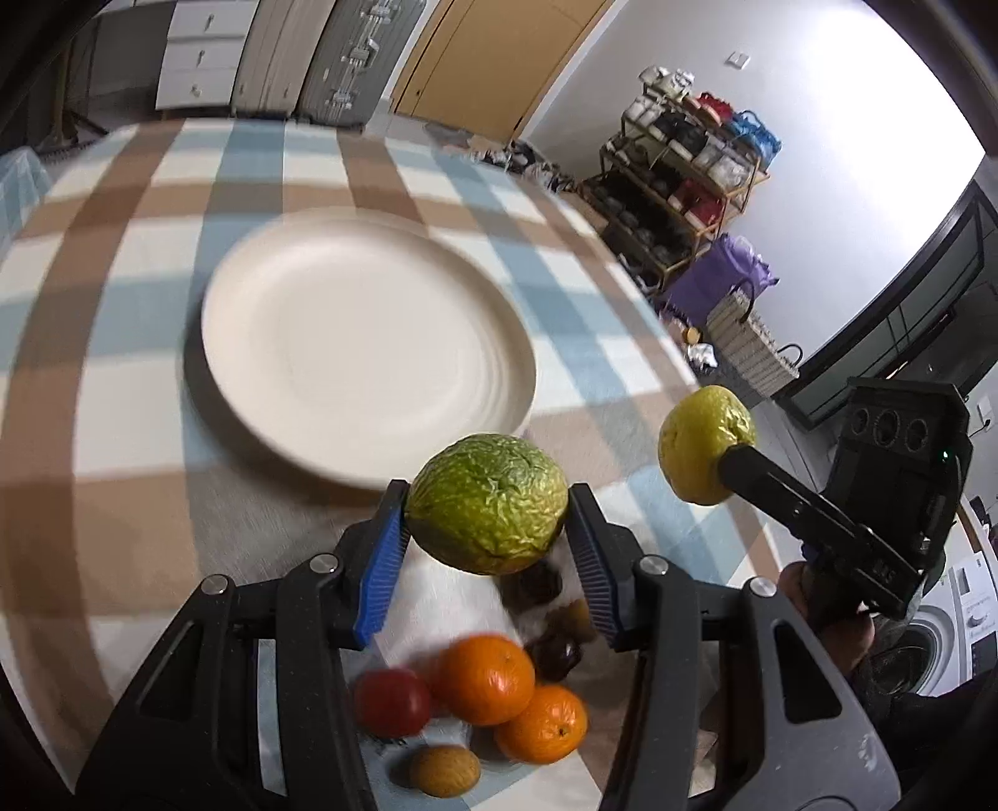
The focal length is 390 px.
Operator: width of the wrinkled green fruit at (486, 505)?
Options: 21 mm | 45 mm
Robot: 45 mm
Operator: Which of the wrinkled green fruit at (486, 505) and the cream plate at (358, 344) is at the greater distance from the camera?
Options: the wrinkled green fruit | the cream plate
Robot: the cream plate
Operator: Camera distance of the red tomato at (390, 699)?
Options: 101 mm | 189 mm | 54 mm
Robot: 101 mm
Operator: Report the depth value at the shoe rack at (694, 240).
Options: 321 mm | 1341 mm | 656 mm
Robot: 1341 mm
